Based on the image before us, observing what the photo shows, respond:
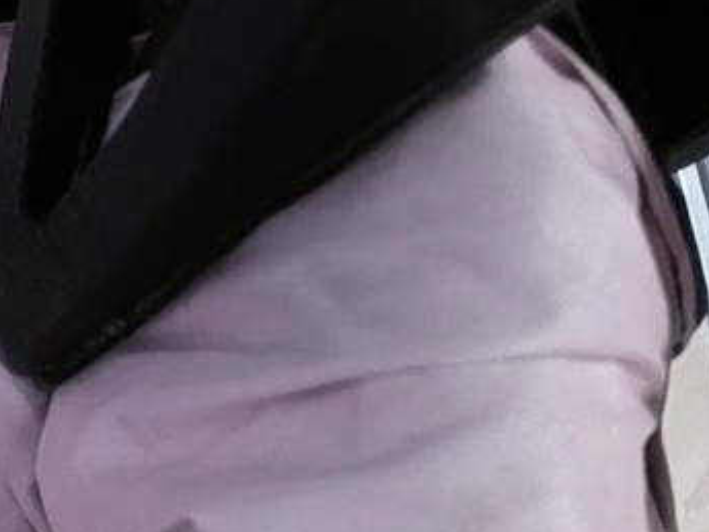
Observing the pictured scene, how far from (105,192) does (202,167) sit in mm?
13

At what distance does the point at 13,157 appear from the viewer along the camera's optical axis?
76 millimetres

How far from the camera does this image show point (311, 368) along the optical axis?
0.191 feet

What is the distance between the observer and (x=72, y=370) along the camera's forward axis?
7.6 centimetres

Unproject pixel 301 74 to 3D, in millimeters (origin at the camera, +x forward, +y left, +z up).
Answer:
(50, 4, 13)

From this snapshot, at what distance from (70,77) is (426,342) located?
0.165ft

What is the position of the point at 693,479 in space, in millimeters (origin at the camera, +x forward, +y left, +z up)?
(151, -78, -51)

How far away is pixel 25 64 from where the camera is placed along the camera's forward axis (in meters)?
0.074

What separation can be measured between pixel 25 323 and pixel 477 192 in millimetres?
51

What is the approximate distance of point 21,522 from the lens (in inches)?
3.46

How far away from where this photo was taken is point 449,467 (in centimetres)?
5.4

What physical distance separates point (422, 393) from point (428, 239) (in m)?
0.012

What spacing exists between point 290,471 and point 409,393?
12mm

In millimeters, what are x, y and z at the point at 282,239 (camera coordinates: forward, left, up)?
(60, 6, 2)

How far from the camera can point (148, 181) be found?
0.190ft

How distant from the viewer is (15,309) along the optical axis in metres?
0.076

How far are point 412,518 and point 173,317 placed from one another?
0.095 feet

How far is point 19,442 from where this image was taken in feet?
0.289
